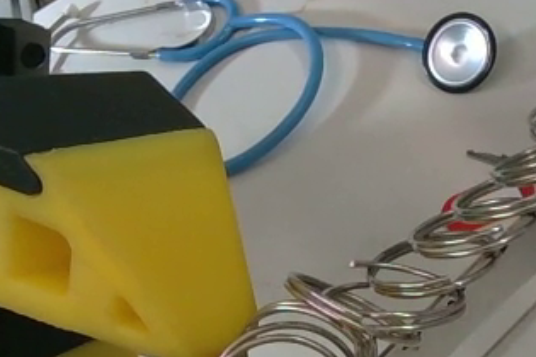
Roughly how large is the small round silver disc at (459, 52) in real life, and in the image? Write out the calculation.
Actual size ≈ 4.3 cm
Opposite edges: (459, 16), (459, 90)
Apparent size = 90 - 16 = 74 px
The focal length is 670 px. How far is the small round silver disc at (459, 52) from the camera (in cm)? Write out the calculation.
Depth = focal length * actual size / apparent size = 670 * 4.3 / 74 = 38.9 cm
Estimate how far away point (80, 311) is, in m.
0.10
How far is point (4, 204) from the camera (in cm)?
9.3
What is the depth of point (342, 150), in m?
0.40
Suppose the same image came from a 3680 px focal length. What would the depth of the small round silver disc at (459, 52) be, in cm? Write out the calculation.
Depth = focal length * actual size / apparent size = 3680 * 4.3 / 74 = 213.8 cm
